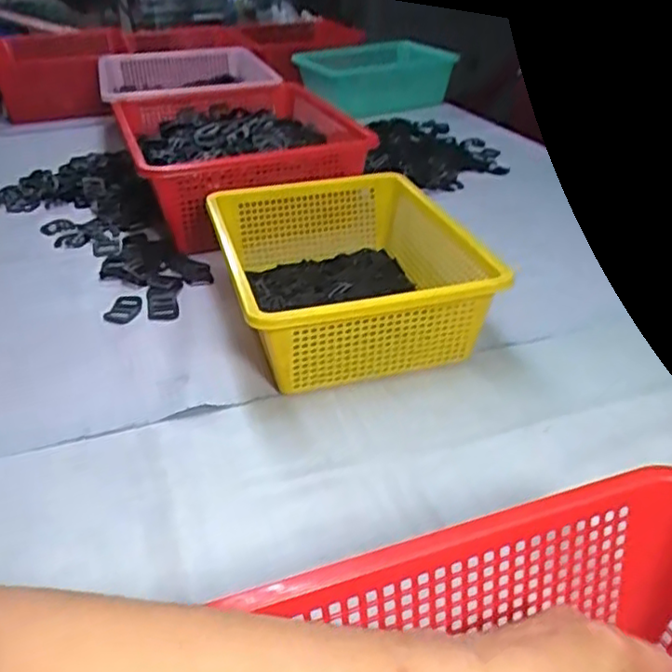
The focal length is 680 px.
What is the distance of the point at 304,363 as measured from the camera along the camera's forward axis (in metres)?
0.597

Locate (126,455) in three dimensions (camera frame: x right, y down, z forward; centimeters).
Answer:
(-17.1, 9.8, 55.1)

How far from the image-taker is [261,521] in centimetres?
50.3

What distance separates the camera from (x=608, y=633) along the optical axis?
11.57 inches

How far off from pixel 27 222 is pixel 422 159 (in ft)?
2.029

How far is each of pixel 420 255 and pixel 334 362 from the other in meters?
0.241

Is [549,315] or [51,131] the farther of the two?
[51,131]

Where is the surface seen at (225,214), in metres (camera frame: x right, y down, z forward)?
(-0.124, -0.137, 0.763)

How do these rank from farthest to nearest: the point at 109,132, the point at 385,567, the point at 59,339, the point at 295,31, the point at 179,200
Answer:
1. the point at 295,31
2. the point at 109,132
3. the point at 179,200
4. the point at 59,339
5. the point at 385,567

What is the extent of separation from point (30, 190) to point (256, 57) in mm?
522

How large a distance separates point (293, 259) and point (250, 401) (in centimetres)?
26.2

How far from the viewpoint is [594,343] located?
2.270 feet

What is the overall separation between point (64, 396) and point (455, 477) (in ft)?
1.191

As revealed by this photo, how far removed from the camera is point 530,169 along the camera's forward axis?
1.095 m

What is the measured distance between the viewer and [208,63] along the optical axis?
1384 mm

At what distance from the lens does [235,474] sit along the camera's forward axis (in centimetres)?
53.8

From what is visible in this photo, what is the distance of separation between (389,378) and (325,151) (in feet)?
1.139

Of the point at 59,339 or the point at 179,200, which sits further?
the point at 179,200

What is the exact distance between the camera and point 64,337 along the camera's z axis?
72.5cm

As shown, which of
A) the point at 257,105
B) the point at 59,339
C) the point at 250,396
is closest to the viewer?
the point at 250,396

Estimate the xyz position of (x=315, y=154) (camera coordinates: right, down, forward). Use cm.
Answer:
(-2.6, -22.5, 83.8)

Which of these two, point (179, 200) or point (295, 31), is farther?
point (295, 31)

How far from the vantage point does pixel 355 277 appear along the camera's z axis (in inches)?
30.43
